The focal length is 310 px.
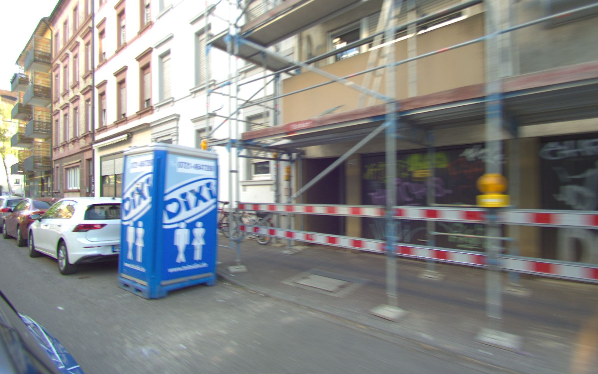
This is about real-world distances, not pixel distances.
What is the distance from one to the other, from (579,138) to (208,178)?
556 cm

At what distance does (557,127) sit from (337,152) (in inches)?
148

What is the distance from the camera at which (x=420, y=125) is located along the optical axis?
437cm

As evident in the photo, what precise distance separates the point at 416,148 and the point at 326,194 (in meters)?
2.85

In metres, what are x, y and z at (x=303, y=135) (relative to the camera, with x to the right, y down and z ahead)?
(0.17, -0.89, 5.62)

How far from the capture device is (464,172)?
17.7 feet

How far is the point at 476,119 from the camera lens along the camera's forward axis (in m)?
4.33

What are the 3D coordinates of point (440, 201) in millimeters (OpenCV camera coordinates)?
(2655, 267, 5638)

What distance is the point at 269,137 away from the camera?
5.44 m

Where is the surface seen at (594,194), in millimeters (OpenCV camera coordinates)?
(4150, 120, 4296)

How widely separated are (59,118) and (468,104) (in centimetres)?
2834

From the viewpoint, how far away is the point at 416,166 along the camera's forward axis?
5905 millimetres

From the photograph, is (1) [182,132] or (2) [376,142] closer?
(2) [376,142]

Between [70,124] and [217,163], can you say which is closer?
[217,163]

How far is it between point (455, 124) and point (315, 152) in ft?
11.3

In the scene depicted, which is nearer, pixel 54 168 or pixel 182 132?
pixel 182 132

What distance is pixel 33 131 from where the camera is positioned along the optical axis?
2425 cm

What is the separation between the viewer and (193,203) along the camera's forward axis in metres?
4.88

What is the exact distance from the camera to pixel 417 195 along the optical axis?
5931 mm

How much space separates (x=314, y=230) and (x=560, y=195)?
476 cm

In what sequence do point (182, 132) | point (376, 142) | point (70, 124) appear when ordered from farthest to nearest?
point (70, 124) → point (182, 132) → point (376, 142)

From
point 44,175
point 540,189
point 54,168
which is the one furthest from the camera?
point 44,175

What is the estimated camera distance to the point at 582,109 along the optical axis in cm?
388
